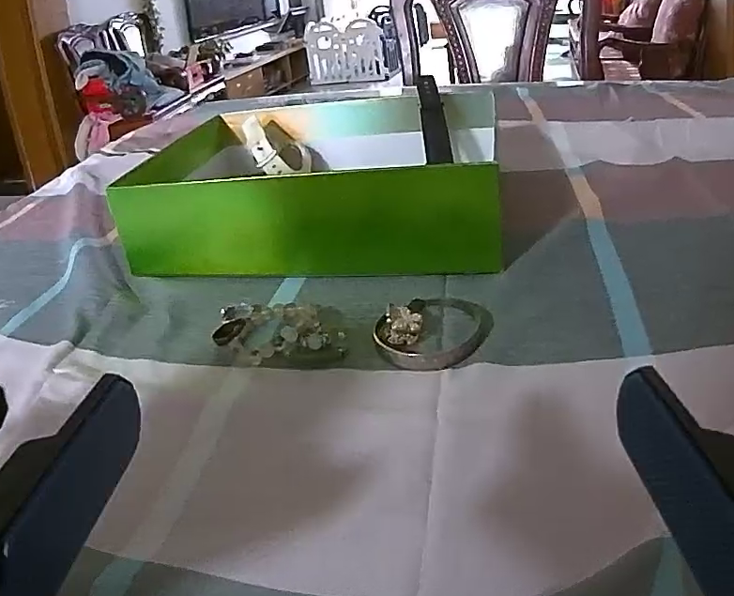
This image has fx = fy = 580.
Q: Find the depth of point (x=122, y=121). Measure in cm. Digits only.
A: 299.3
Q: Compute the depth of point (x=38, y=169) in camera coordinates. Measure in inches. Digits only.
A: 124.0
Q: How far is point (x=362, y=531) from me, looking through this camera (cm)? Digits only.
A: 21.2
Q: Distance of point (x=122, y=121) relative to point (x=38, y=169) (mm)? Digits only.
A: 722
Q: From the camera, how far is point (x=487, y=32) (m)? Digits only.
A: 1.077
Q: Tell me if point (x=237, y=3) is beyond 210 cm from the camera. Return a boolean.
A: True
